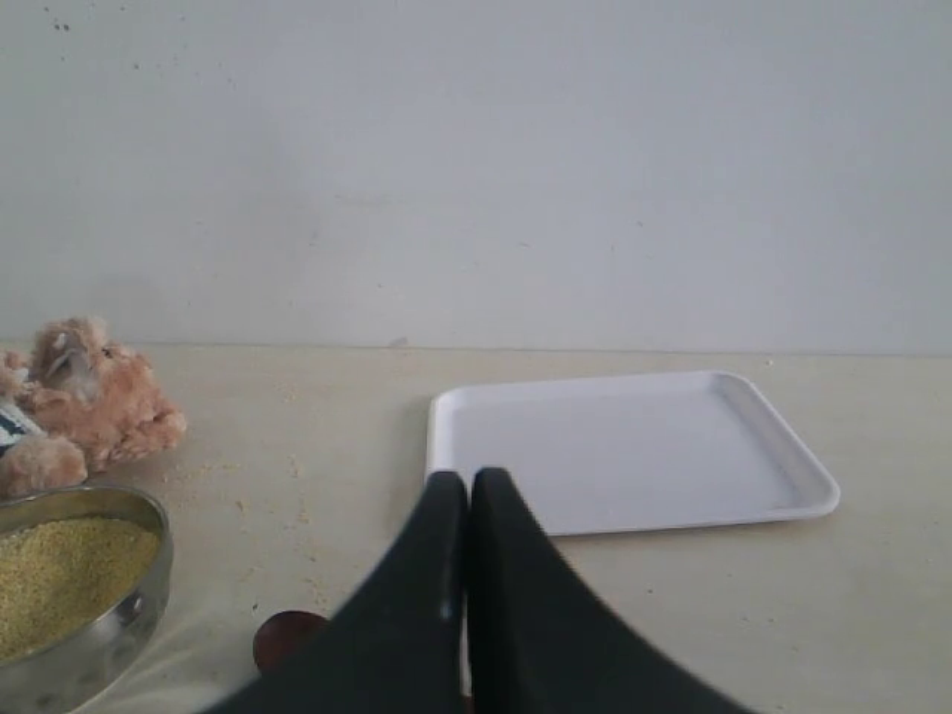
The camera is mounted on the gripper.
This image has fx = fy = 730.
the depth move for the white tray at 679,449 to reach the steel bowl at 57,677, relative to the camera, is closer
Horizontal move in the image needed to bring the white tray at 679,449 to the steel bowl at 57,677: left.
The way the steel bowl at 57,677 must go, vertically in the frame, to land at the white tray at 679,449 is up.
